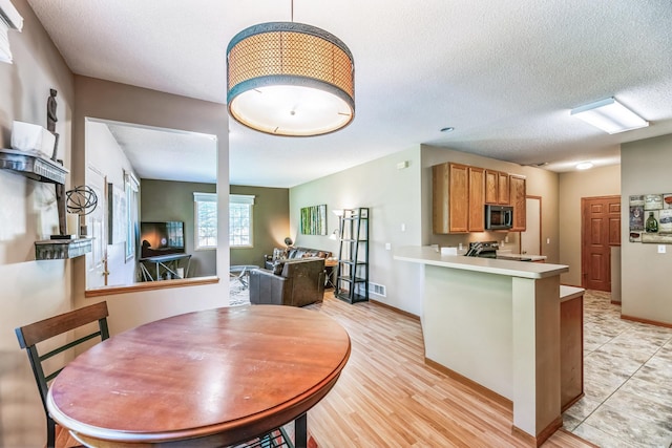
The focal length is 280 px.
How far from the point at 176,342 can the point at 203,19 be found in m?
1.82

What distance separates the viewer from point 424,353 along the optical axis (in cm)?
299

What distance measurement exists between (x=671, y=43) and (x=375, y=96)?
2022 mm

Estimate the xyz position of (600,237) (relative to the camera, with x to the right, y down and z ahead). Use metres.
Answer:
(5.44, 0.28, 5.82)

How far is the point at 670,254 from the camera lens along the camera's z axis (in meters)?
3.77

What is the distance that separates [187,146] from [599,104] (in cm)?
510

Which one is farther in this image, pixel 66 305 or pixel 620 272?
pixel 620 272

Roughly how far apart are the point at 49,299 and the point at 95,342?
71 centimetres

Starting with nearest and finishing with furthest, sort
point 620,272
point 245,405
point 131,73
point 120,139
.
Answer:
point 245,405 < point 131,73 < point 120,139 < point 620,272

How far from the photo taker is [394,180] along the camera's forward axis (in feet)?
15.6

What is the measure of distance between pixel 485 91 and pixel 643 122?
6.97 feet

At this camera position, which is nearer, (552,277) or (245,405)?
(245,405)

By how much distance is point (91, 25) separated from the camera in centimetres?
175

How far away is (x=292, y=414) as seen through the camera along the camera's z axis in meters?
0.91

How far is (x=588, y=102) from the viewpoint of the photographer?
110 inches

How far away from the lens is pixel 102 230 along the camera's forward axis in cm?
308

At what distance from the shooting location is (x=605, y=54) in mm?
2018

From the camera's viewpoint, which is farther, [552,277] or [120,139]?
[120,139]

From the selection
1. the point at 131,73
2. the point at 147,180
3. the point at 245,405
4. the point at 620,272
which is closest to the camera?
the point at 245,405

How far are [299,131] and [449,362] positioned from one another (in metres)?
2.44

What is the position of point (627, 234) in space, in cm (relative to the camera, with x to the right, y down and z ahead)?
(430, 15, 416)

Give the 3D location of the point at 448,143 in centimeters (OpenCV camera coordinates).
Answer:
(168, -120, 420)

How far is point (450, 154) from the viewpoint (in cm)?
460
